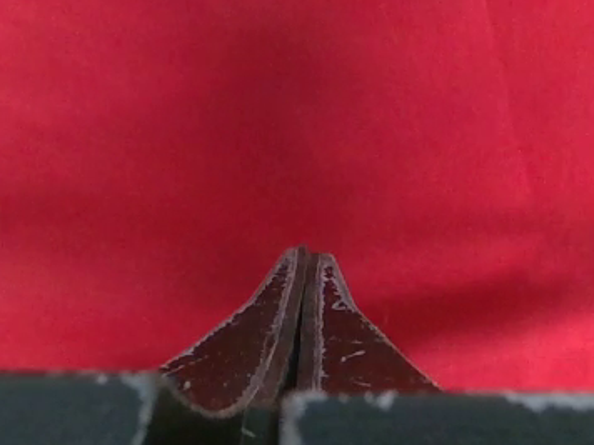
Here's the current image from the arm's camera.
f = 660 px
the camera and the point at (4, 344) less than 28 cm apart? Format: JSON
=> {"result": true}
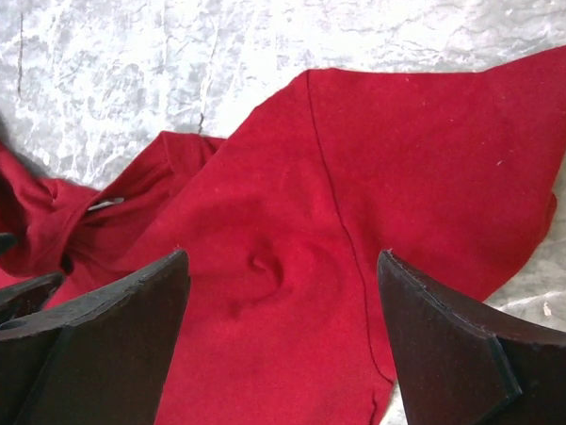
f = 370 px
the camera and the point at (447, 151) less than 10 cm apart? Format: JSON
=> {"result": false}
